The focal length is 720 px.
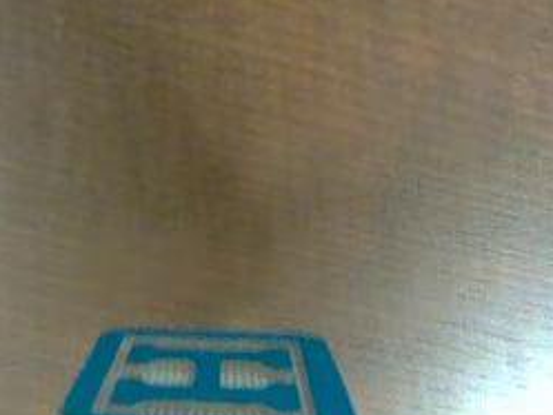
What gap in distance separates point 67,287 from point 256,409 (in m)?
0.047

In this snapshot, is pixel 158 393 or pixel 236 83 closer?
pixel 158 393

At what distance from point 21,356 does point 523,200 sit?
81 millimetres

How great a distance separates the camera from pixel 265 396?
3.17 inches

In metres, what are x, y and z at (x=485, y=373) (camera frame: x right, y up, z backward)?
(0.032, -0.026, -0.117)

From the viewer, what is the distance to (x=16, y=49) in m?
0.099

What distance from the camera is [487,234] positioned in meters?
0.109

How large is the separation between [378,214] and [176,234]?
3.0cm

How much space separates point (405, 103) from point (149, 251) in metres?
0.043

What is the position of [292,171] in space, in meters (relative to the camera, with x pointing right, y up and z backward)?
(0.002, 0.005, -0.106)

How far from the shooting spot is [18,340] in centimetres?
11.3

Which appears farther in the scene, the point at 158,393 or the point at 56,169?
the point at 56,169

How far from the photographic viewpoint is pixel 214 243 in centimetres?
10.9

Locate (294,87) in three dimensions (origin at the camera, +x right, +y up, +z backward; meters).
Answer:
(0.002, 0.017, -0.102)

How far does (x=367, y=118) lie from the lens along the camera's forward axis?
103mm

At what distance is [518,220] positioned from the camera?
0.109 metres

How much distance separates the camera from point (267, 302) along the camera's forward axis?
0.112m

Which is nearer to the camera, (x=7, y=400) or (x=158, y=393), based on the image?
(x=158, y=393)

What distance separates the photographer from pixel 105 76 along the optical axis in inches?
3.95

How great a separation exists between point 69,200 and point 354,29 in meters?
0.048
